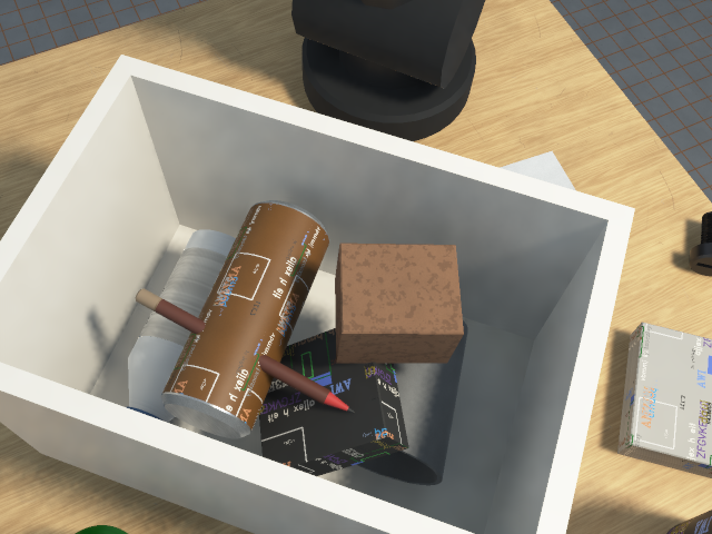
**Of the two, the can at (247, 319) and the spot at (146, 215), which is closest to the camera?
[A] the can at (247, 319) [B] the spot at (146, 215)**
A

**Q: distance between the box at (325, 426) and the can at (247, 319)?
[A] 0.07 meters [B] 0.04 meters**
A

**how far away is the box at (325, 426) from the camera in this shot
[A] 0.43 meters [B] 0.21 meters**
A

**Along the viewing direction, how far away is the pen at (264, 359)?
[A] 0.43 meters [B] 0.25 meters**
A

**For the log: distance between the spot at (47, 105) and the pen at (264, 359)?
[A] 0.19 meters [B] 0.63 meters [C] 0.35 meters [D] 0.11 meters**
C

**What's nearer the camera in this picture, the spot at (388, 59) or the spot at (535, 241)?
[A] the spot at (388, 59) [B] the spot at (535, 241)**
B

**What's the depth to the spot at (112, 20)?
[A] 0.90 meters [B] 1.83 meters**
B

